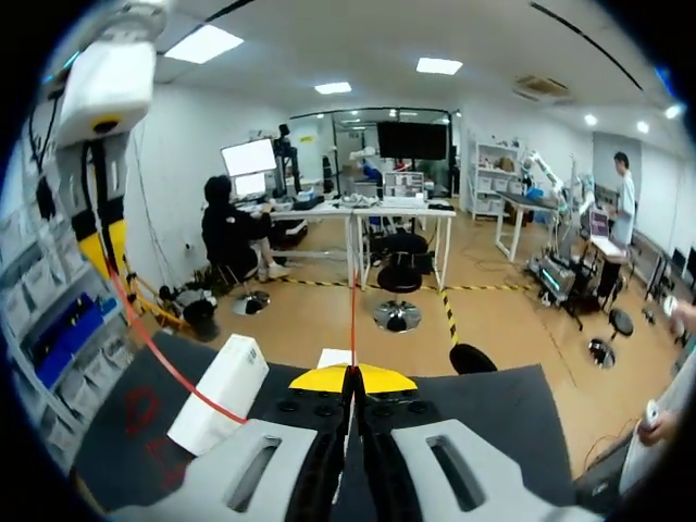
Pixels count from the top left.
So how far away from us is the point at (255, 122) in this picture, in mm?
Estimated at 3528 millimetres.
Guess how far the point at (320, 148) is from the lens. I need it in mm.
I'd estimate 5063 millimetres.
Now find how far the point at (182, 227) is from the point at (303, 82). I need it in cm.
309.9 centimetres
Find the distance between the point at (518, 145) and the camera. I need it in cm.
Looks like 311.7 centimetres.
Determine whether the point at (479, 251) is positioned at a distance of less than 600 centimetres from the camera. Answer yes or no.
yes
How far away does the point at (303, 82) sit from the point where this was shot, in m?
Looks like 2.973 metres.
